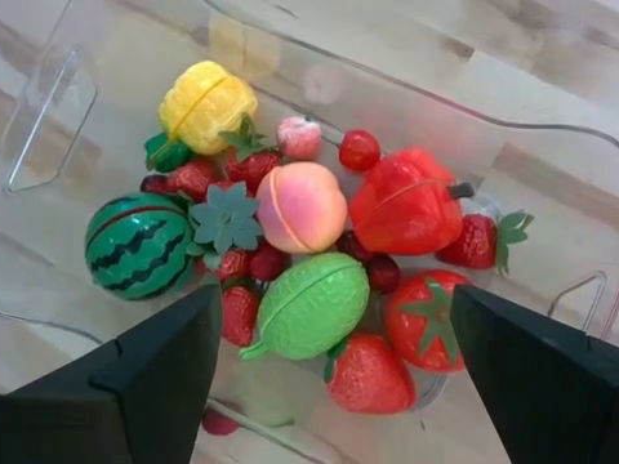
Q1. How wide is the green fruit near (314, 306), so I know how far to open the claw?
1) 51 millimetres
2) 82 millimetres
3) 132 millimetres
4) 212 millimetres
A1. 1

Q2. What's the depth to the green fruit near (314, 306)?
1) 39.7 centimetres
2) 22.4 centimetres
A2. 2

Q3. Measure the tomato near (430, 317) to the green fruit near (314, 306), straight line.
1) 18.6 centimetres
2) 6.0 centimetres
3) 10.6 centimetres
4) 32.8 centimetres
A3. 2

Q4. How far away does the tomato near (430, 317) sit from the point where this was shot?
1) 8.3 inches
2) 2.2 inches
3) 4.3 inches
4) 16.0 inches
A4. 1

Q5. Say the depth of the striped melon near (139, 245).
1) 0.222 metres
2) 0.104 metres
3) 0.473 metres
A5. 1

